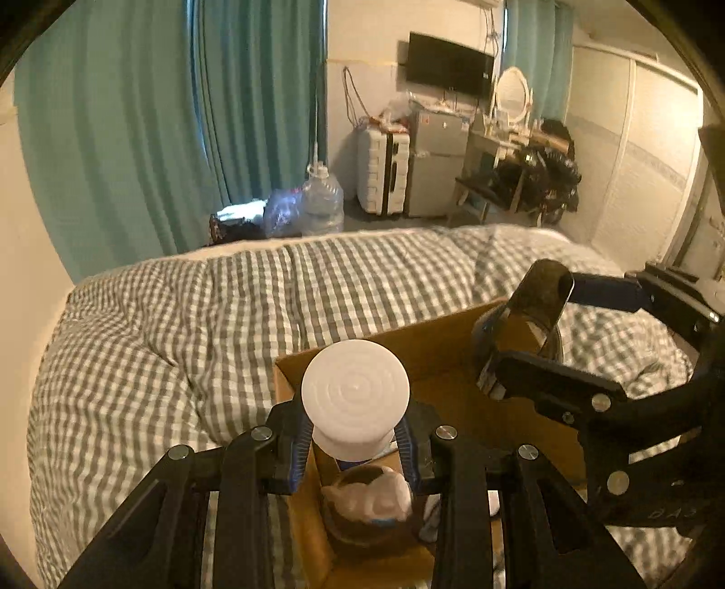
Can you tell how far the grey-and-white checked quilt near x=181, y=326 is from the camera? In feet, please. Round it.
The picture puts the grey-and-white checked quilt near x=181, y=326 at a depth of 1 foot.

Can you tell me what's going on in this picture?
A black gripper holds a round white-topped object above an open cardboard box on a bed, with curtains, a suitcase, a small fridge and a wall-mounted TV in the room behind.

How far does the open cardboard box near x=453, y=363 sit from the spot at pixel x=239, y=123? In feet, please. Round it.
The straight-line distance between the spot at pixel x=239, y=123 and the open cardboard box near x=453, y=363 is 7 feet.

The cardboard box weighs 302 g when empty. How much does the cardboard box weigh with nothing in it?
The empty cardboard box weighs 302 g.

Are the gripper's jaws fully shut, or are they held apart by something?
Partly open, gripping an object

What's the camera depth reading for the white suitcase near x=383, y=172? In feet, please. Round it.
The white suitcase near x=383, y=172 lies at roughly 5 feet from the camera.

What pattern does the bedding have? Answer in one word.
Checked

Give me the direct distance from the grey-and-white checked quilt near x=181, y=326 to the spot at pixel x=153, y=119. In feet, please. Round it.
The distance from the grey-and-white checked quilt near x=181, y=326 to the spot at pixel x=153, y=119 is 4 feet.

